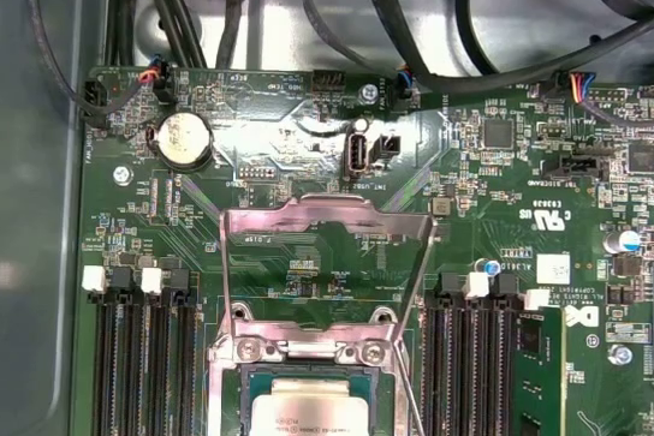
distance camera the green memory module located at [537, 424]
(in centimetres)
16.0
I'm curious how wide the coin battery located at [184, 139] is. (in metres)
0.021
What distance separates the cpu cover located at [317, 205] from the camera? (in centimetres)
12.5
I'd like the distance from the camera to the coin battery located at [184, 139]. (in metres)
0.179
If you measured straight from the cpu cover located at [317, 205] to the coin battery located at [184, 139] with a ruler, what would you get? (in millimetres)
78
